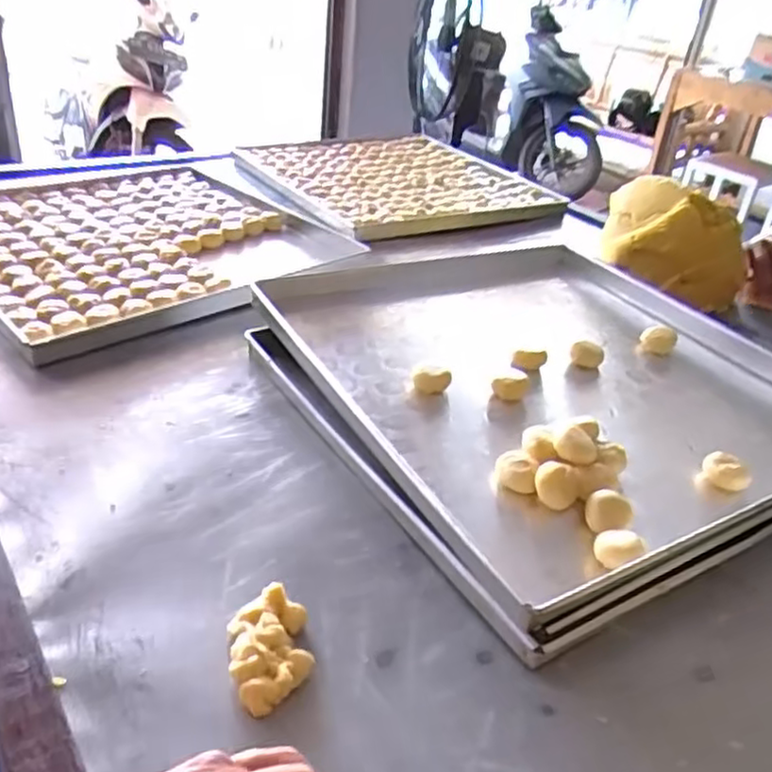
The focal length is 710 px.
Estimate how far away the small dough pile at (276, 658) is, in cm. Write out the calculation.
Edge pixels: (271, 582), (271, 711)
Actual size ≈ 8.9 cm
Size in the image = 711 − 582 = 129 px
Depth = focal length × actual size / size in the image = 710 × 8.9 / 129 = 49.0 cm
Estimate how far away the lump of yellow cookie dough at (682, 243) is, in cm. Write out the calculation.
Edge pixels: (608, 204), (745, 276)
Actual size ≈ 23.9 cm
Size in the image = √((745 − 608)² + (276 − 204)²) = 155 px
Depth = focal length × actual size / size in the image = 710 × 23.9 / 155 = 109.5 cm
